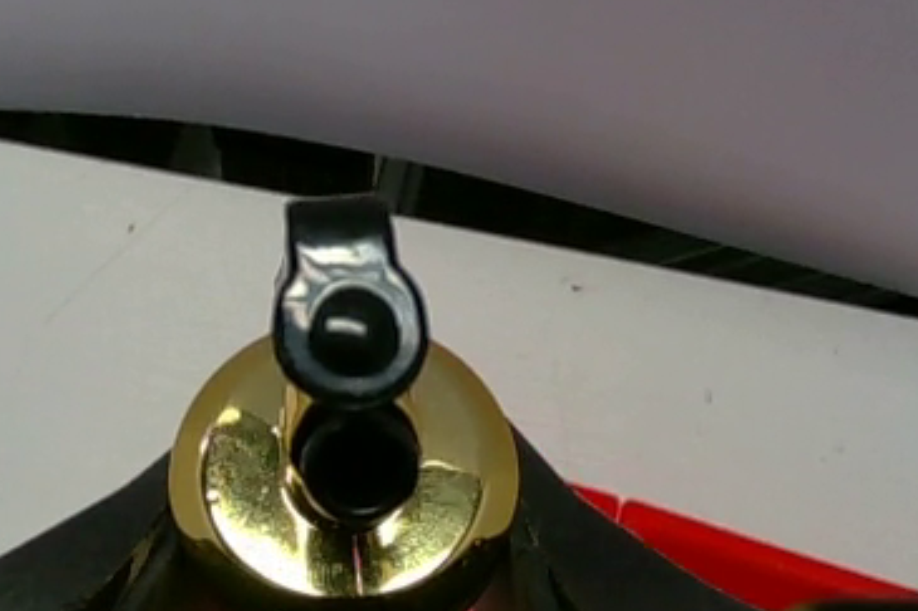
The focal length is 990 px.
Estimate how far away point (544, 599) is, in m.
0.081
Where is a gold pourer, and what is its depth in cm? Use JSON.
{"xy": [343, 468], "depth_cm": 10.1}
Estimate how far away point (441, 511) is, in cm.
10.7
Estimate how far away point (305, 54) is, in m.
0.481
